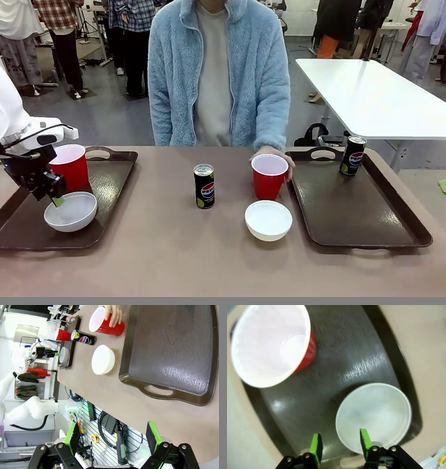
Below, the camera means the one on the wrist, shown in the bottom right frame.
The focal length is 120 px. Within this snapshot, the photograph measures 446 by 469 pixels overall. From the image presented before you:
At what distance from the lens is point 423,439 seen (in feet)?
0.752

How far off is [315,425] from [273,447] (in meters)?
0.127

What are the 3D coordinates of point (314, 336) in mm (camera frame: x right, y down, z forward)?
(-32, -87, 189)

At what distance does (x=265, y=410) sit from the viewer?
0.714 feet

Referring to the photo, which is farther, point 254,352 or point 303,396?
point 303,396

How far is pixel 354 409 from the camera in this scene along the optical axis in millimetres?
197

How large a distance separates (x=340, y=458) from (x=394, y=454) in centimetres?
18.3

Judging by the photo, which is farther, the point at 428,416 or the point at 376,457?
the point at 428,416

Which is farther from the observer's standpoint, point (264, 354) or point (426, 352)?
point (426, 352)

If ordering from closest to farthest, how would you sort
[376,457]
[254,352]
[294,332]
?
[376,457]
[254,352]
[294,332]

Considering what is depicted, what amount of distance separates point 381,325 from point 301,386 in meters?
0.175

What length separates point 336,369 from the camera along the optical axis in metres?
0.200

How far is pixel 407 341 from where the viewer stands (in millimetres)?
196

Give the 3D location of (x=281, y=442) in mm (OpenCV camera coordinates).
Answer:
(-109, 110, 226)

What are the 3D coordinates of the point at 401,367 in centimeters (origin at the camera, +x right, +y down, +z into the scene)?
(12.1, -4.0, 19.6)

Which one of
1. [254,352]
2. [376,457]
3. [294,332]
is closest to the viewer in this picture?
[376,457]

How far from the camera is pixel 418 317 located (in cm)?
18.0

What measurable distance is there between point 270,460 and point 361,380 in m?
0.290

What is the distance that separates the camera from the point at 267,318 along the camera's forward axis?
0.361 ft

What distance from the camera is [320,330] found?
0.621 feet

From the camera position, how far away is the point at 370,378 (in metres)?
0.201

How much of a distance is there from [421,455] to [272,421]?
0.369 m

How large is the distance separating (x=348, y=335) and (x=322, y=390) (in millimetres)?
103
